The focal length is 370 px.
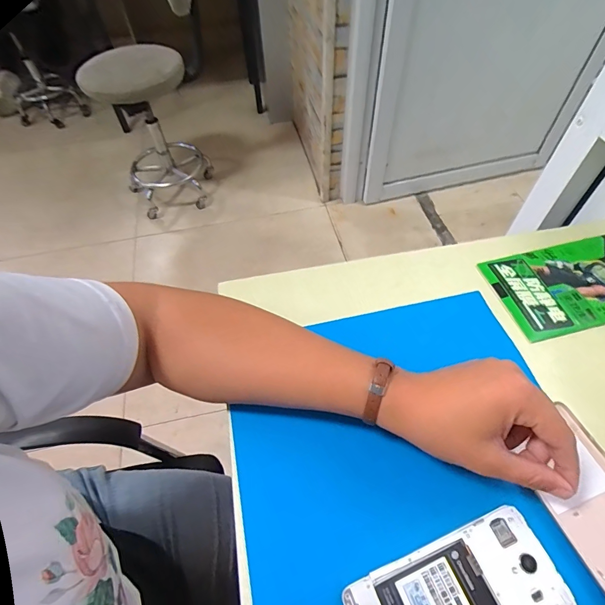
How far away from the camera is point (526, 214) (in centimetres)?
54.5

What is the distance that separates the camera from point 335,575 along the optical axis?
0.888 ft

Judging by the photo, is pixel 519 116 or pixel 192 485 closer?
pixel 192 485

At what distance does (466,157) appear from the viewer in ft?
5.121

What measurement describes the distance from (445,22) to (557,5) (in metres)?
0.384

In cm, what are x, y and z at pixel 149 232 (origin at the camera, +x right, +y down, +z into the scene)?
(-65.8, -30.1, 161.0)

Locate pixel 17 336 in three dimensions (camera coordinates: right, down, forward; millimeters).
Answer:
(-177, 21, 232)

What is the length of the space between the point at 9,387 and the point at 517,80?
5.684ft

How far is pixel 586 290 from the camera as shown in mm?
403

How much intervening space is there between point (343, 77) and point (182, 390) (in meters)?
1.264

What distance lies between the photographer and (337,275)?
16.78 inches

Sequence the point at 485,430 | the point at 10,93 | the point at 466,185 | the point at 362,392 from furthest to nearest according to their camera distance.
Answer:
1. the point at 10,93
2. the point at 466,185
3. the point at 362,392
4. the point at 485,430

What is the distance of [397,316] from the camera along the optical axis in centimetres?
40.3

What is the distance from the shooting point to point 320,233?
153.7 centimetres

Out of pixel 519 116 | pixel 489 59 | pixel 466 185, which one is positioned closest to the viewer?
pixel 489 59

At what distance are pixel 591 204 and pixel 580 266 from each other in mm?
141

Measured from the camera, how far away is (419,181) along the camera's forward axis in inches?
62.44

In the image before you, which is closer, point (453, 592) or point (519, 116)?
point (453, 592)

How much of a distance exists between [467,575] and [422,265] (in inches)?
11.38

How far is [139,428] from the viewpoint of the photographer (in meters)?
0.548

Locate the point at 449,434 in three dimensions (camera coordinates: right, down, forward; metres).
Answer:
(0.103, 0.093, 0.263)

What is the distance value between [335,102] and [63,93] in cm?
149.3
